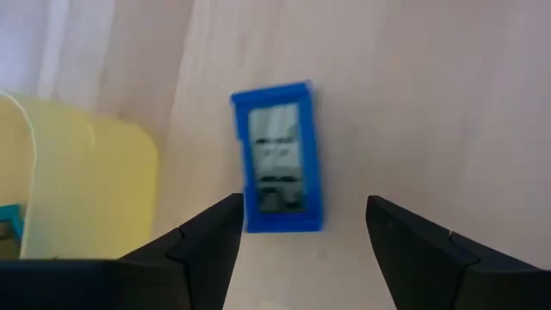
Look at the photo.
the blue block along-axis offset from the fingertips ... 1.6 cm.
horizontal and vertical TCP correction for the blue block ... 1.0 cm left, 0.8 cm up.
